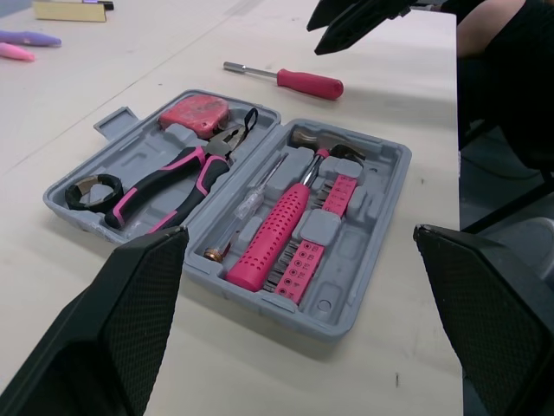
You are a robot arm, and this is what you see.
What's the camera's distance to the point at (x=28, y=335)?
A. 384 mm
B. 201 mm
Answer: B. 201 mm
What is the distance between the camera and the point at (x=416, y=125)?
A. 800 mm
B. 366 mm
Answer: B. 366 mm
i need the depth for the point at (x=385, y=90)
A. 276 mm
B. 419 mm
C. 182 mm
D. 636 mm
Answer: B. 419 mm
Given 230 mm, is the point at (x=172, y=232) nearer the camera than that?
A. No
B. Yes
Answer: B. Yes
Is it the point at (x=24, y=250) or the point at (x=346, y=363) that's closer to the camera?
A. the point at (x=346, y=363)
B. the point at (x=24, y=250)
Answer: A. the point at (x=346, y=363)
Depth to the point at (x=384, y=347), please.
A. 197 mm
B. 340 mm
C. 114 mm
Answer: A. 197 mm
